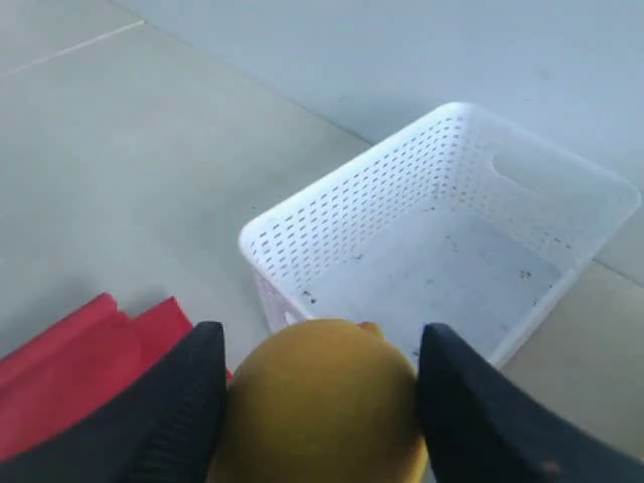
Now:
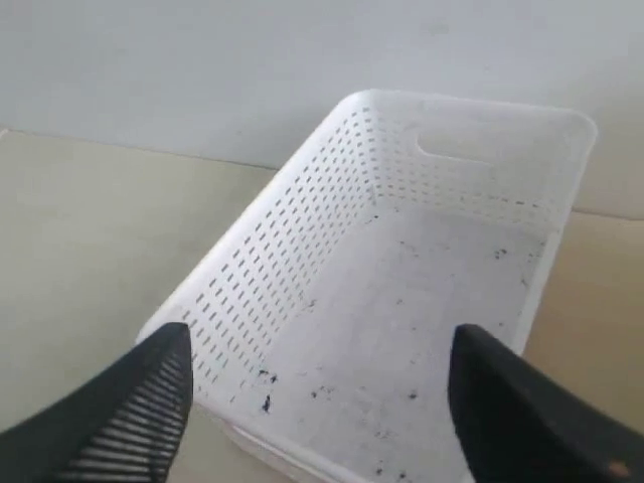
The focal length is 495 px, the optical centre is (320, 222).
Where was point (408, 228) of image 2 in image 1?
[456, 227]
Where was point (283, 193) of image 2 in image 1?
[372, 163]
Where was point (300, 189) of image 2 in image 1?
[385, 165]
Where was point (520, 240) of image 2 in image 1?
[544, 269]
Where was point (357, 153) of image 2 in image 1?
[438, 152]
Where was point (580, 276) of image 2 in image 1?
[581, 313]
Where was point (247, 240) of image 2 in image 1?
[334, 189]
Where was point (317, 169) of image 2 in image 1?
[403, 154]
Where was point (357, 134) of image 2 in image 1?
[444, 136]
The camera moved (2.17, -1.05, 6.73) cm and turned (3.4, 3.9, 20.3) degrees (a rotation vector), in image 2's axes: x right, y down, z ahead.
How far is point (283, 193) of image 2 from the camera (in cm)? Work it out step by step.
In image 1: (372, 163)
Lens distortion: small
Without the rotation = (372, 163) rotated by (-3.4, -3.9, -20.3) degrees = (320, 184)
Shift in x = 320 − 283 = 37 px
Pixels from centre = 320 − 320 = 0 px
Depth = (focal length × move right − pixels from centre × move ahead) / shift = (495 × 2.17 − 0 × 6.73) / 37 = (1074.15 − 0) / 37 = 1074.15 / 37 = 29.0 cm
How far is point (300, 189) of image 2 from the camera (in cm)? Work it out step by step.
In image 1: (385, 165)
Lens distortion: small
Without the rotation = (385, 165) rotated by (-3.4, -3.9, -20.3) degrees = (333, 181)
Shift in x = 333 − 300 = 33 px
Pixels from centre = 333 − 320 = 13 px
Depth = (focal length × move right − pixels from centre × move ahead) / shift = (495 × 2.17 − 13 × 6.73) / 33 = (1074.15 − 87.49) / 33 = 986.66 / 33 = 29.9 cm
